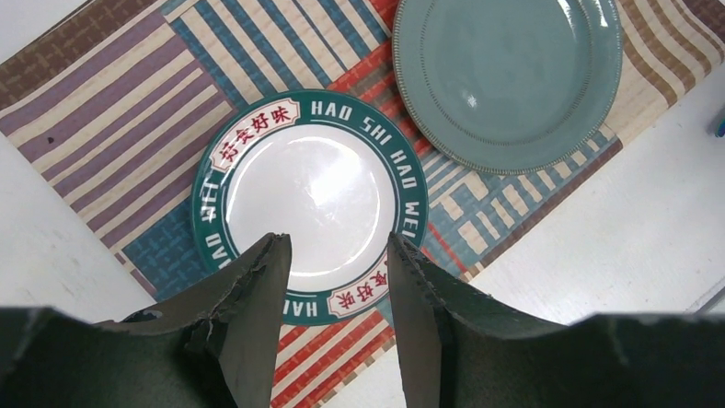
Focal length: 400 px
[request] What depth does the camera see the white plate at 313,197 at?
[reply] around 13.9 inches
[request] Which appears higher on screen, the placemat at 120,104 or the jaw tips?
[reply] the placemat at 120,104
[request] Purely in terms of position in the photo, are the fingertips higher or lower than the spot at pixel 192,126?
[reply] lower
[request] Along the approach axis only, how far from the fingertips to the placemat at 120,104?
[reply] around 7.3 inches
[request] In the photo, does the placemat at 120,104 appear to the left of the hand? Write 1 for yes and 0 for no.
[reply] 1
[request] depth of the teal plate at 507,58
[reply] around 14.5 inches
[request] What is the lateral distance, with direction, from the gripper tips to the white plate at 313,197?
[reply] 0.9 inches left
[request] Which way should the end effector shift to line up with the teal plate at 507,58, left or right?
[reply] right
